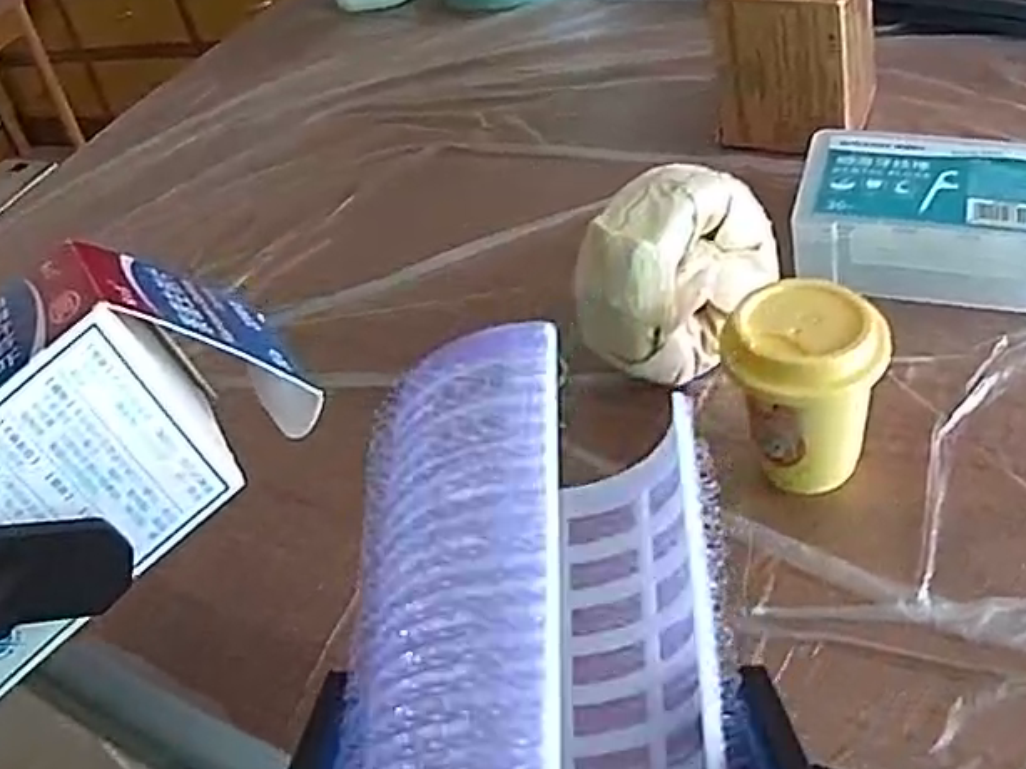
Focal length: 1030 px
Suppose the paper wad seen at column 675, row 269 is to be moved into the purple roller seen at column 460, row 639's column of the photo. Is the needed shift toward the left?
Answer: yes
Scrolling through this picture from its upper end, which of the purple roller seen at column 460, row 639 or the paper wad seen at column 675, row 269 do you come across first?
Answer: the paper wad
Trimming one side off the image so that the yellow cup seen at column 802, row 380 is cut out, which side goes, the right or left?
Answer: right
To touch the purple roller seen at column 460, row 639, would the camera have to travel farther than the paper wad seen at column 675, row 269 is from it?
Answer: no
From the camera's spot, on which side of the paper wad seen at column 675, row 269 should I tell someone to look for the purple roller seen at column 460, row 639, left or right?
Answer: left
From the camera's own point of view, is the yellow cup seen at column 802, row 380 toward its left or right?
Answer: right
